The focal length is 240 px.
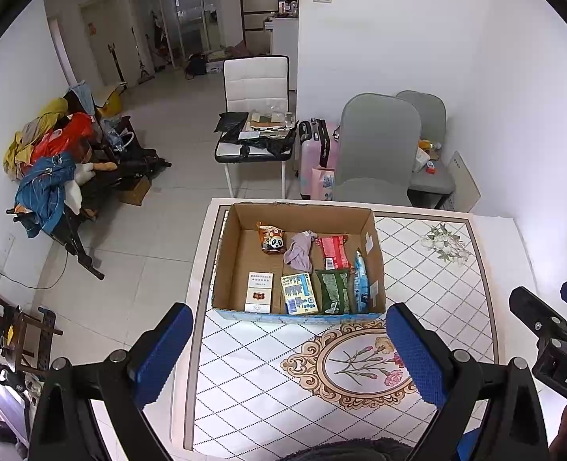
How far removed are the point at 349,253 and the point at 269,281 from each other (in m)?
0.211

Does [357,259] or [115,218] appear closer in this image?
[357,259]

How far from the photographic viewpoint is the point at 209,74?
9.986 feet

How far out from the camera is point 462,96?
94.8 cm

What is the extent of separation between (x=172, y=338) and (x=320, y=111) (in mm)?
1474

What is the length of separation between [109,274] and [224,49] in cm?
359.3

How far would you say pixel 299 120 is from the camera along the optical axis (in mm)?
1381

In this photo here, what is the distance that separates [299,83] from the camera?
118.5 centimetres

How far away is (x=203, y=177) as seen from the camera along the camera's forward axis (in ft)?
5.761

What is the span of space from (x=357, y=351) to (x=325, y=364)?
76mm

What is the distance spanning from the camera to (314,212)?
56.0 cm

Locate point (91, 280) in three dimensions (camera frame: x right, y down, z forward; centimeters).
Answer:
(-136.0, 34.3, 128.1)

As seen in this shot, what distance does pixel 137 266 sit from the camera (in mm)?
1349

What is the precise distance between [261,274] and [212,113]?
2.338 m

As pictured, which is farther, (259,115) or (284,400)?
(259,115)

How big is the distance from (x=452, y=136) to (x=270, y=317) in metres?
1.471

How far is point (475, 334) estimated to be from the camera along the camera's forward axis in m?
0.451

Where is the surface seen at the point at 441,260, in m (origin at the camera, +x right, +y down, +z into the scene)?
(0.449, 0.084, 0.577)

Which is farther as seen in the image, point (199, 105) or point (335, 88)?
point (199, 105)

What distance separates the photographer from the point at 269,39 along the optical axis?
2.826m

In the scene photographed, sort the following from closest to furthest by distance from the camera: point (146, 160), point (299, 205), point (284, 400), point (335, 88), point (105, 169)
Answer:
point (284, 400), point (299, 205), point (335, 88), point (105, 169), point (146, 160)

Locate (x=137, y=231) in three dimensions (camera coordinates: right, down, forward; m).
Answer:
(-1.044, 0.000, 1.497)

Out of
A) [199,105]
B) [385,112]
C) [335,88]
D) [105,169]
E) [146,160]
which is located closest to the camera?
[385,112]
